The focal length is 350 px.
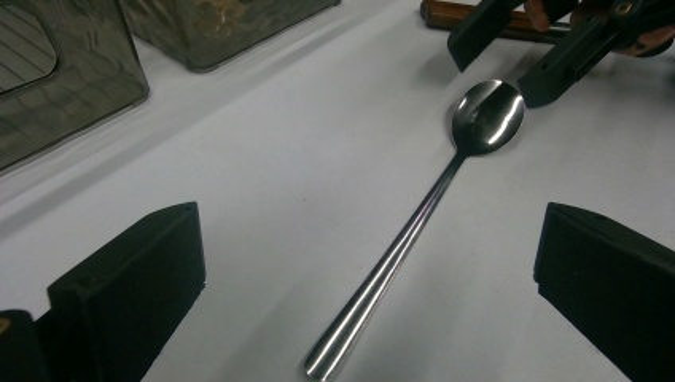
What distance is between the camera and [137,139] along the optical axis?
0.559 feet

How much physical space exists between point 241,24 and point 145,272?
18.5 centimetres

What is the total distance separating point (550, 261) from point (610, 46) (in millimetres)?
140

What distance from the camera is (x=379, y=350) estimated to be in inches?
4.92

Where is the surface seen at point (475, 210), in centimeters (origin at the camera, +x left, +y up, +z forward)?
(-6.8, -1.0, 16.9)

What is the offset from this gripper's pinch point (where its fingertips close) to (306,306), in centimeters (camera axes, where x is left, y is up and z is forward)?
(2.1, -3.7, 1.8)

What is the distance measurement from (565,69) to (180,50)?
203 millimetres

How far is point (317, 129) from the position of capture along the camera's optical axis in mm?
190

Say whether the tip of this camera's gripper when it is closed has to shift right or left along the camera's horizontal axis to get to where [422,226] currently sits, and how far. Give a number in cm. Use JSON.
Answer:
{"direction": "right", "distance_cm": 3.0}

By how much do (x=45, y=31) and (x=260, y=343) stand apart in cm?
14.4

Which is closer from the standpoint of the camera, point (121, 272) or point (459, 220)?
point (121, 272)

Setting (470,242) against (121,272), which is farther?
(470,242)

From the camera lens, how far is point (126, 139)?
0.556 ft

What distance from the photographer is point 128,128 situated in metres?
0.174

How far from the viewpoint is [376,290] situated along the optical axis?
13.9 cm

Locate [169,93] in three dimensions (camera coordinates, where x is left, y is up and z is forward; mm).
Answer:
(95, 55, 194)

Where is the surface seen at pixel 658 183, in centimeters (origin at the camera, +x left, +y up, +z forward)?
(-18.5, 0.4, 19.8)

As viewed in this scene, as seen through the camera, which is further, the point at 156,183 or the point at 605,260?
the point at 156,183

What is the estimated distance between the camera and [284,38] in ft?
0.787

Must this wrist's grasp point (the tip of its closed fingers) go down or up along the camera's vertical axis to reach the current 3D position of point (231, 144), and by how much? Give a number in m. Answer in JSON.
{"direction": "up", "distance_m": 0.031}

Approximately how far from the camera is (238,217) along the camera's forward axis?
151mm

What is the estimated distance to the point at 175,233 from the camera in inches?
2.94

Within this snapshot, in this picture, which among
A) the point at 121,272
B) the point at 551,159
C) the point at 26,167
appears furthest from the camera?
the point at 551,159

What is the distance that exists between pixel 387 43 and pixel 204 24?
0.129m

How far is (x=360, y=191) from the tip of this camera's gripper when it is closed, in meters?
0.055

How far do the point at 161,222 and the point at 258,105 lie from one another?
0.436ft

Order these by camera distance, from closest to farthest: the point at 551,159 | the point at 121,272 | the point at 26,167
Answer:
the point at 121,272
the point at 26,167
the point at 551,159
